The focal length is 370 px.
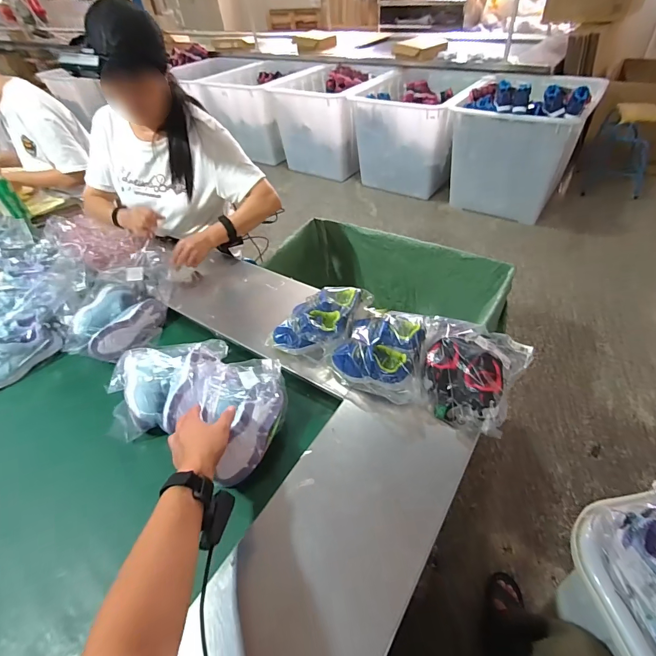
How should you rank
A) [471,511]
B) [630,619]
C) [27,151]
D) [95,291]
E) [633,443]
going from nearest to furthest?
[630,619] → [95,291] → [471,511] → [633,443] → [27,151]

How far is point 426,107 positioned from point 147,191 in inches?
73.28

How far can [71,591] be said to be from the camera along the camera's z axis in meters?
0.566

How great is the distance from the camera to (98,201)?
113.1cm

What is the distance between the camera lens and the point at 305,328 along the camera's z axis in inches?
30.21

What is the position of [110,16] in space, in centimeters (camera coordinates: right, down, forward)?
(-46.1, -66.3, 79.2)

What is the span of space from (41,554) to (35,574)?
2.8 centimetres

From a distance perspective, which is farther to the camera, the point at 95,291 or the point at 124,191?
the point at 124,191

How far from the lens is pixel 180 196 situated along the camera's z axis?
1.087 metres

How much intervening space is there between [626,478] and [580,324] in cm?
77.0

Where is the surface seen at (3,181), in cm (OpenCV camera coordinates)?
(-116.5, -53.2, 138.0)

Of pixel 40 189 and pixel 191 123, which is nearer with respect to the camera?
pixel 191 123

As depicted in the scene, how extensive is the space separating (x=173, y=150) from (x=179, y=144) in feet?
0.074

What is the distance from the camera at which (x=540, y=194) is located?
2254mm

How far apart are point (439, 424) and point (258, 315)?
913mm

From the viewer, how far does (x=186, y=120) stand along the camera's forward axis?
102.2 cm

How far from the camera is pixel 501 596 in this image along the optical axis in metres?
1.033

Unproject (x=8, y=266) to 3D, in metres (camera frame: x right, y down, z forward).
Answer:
(-0.910, -0.177, 1.099)

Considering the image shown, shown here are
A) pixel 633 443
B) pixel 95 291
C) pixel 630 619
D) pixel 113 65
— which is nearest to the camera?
pixel 630 619

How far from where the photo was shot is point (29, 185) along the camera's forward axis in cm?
148.8

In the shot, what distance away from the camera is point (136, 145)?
1.045m

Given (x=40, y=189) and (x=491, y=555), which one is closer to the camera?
(x=491, y=555)

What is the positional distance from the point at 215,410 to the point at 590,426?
1.481 metres
